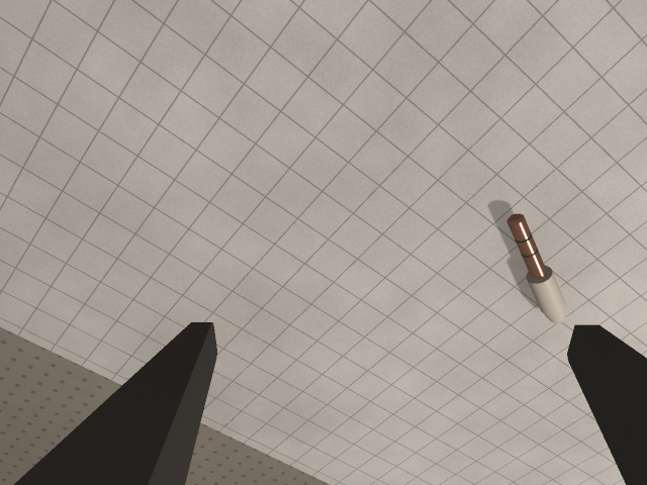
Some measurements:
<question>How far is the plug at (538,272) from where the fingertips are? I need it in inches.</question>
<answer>5.1</answer>
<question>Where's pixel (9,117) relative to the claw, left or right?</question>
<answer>left</answer>
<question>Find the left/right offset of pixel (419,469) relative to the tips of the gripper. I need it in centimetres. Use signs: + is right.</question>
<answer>3.6</answer>
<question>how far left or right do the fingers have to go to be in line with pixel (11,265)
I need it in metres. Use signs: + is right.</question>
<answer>-0.141</answer>
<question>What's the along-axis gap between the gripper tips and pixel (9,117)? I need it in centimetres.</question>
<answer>9.9</answer>
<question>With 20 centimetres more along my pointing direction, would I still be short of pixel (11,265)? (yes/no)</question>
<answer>No.</answer>
